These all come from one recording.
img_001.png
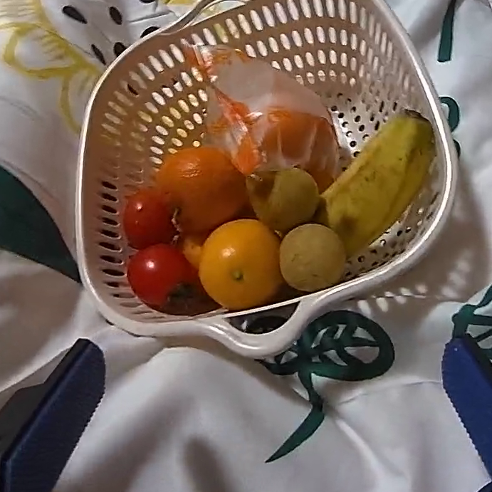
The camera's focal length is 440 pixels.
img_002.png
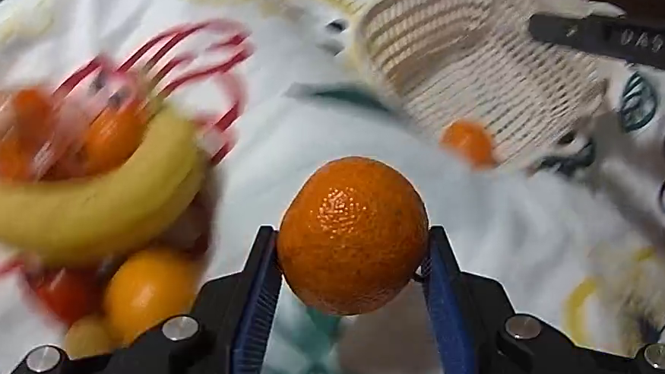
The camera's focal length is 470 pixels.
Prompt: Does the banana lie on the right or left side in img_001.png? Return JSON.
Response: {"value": "right"}

